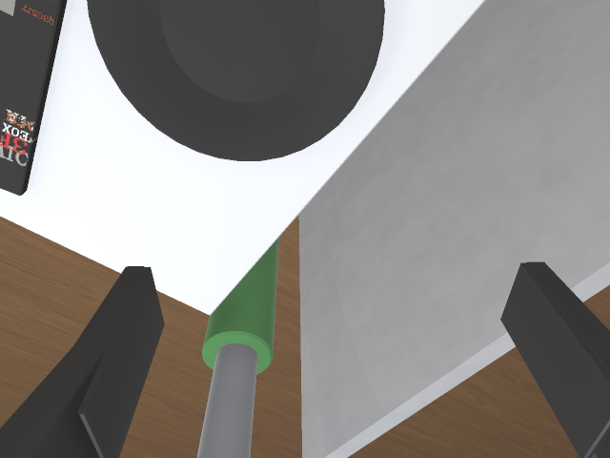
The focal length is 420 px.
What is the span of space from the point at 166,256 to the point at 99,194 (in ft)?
0.310

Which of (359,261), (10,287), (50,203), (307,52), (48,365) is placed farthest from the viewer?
(48,365)

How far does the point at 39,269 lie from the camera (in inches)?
60.35

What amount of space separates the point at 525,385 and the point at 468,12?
6.853ft

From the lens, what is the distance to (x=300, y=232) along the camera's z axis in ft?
2.733

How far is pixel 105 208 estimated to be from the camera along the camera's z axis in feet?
1.407

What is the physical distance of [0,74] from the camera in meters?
0.342

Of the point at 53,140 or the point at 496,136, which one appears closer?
the point at 53,140

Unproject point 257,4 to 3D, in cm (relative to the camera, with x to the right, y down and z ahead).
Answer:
(-3.6, -17.3, 32.4)

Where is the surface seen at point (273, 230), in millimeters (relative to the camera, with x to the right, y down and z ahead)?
(-34, 2, 448)

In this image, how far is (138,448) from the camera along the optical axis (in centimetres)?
223.2

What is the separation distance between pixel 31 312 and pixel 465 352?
5.858ft

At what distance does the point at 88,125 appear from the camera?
37.9cm

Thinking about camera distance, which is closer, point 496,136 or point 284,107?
point 284,107

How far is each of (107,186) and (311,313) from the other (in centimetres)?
34.0

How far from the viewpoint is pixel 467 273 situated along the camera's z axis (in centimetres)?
40.7

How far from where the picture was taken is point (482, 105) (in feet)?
1.741
